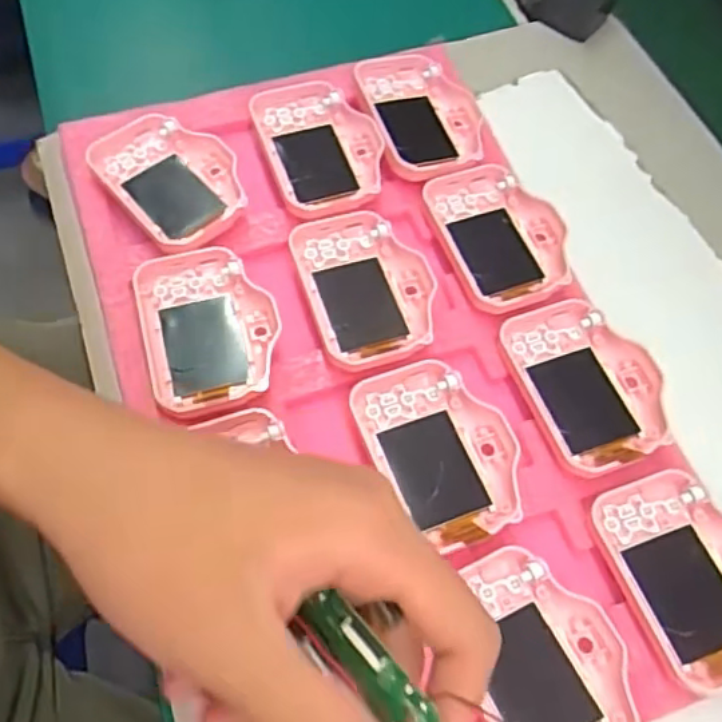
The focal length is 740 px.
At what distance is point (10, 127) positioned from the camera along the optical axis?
147.5 centimetres

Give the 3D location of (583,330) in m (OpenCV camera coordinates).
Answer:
(0.108, -0.015, 0.361)

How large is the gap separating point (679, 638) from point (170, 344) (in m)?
0.256

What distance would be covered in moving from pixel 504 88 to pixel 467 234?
0.433ft

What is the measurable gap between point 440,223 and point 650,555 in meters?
0.192

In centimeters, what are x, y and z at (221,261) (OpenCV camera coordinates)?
(-6.9, -4.9, 36.7)

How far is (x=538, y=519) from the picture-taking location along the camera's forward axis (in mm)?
327

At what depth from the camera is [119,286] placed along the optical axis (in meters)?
0.364

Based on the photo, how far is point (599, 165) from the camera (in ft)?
1.453

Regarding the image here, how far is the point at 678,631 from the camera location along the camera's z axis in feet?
0.980

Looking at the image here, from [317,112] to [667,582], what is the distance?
29.7 cm

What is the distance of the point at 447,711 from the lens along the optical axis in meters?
0.206

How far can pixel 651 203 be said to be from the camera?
43.0 centimetres

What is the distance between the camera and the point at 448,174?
0.398 meters

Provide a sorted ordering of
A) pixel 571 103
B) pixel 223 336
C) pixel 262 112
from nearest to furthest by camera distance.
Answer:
pixel 223 336, pixel 262 112, pixel 571 103

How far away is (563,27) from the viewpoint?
49.4 centimetres

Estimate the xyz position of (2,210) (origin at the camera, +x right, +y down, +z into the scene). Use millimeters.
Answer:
(-607, -254, 1256)

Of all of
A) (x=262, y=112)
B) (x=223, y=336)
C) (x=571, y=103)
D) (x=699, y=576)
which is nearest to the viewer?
(x=699, y=576)

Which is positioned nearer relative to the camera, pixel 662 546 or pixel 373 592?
pixel 373 592

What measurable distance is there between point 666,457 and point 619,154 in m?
0.202

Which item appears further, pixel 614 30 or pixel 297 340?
pixel 614 30

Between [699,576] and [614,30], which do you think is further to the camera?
[614,30]

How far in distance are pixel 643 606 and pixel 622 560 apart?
0.76 inches
